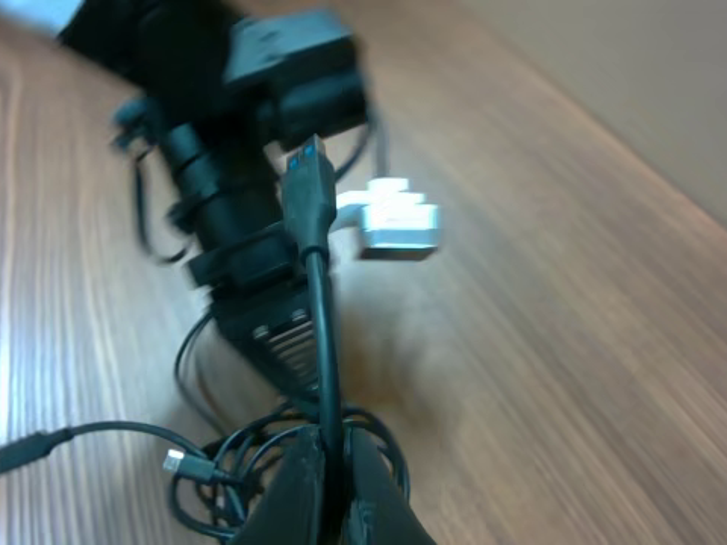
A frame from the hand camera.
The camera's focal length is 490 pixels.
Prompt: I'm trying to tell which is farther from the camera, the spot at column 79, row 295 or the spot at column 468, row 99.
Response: the spot at column 468, row 99

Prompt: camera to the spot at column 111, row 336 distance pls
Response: 36.0 centimeters

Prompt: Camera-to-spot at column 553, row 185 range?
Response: 47.3 centimeters

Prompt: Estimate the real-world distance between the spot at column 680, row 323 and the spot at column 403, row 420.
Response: 23.3 centimeters

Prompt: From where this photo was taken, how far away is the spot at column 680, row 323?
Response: 39.1 centimeters

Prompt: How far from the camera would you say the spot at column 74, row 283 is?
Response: 38.5 centimeters

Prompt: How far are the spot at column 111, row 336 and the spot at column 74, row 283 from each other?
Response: 6.4 centimeters

